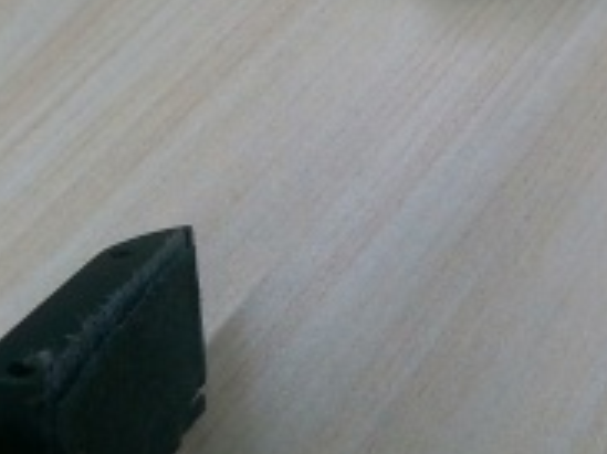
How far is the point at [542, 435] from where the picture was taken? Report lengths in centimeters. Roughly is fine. Maybe 10 centimeters.
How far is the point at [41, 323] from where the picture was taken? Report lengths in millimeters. Roughly 70 millimeters from the viewpoint.
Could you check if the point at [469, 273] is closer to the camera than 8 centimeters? no
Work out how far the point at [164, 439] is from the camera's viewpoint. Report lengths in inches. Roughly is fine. 3 inches from the camera.
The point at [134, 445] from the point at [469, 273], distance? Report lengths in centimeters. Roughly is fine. I get 6 centimeters.
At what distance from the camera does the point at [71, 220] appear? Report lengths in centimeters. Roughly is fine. Somewhere near 12 centimeters.
